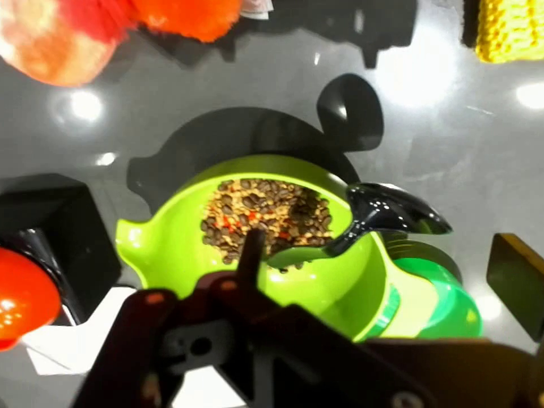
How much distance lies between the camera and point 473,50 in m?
0.289

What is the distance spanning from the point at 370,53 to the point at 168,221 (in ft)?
0.648

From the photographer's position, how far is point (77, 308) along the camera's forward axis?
0.368 meters

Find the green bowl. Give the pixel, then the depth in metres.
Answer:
(178, 244), 0.364 metres

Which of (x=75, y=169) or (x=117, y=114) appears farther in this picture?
(x=75, y=169)

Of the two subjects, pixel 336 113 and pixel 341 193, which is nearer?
pixel 341 193

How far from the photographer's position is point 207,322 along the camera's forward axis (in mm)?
111

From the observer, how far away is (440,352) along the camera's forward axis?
9.0cm

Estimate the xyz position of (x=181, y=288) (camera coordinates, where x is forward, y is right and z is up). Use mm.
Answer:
(372, -79, -74)

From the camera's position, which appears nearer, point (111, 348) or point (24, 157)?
point (111, 348)

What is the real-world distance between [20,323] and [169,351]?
294mm

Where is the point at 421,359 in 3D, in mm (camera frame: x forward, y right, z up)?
(88, 33, -34)

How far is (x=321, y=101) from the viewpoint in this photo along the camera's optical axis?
0.325 m

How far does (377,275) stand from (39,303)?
0.265 meters

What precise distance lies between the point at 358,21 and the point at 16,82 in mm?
279

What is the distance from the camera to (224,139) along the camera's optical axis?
13.92 inches

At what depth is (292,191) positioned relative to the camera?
0.354 m

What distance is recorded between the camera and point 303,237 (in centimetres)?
37.4
